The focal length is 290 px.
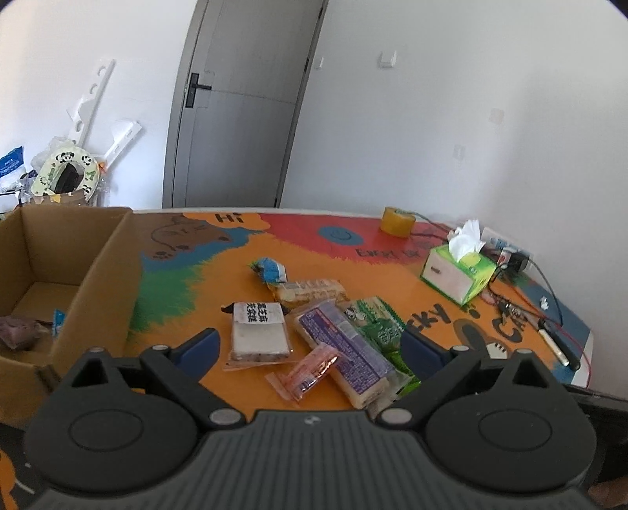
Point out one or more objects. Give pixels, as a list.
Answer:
- snacks (314, 337)

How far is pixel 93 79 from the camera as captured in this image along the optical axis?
109.6cm

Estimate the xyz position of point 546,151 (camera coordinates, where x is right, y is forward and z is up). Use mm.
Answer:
(702, 620, 332)

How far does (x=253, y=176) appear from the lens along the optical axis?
201.6 cm

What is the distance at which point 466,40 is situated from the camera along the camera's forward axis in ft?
2.494

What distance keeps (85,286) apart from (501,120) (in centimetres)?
108.5

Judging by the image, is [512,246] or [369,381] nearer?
[369,381]

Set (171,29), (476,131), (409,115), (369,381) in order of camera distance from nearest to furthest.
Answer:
(369,381) → (476,131) → (409,115) → (171,29)

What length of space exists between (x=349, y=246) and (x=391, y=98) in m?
0.985

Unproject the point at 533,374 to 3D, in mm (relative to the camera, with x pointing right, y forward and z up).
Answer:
(75, 72, -38)

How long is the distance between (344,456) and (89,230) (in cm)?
31.0

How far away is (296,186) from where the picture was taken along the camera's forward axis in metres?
1.953

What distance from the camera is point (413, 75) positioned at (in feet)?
3.349

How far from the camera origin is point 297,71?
1724 mm

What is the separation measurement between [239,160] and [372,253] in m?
1.632

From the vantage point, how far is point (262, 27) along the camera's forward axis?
144.2cm

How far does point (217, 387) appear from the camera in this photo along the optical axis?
223mm

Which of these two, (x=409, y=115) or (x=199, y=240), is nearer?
(x=199, y=240)
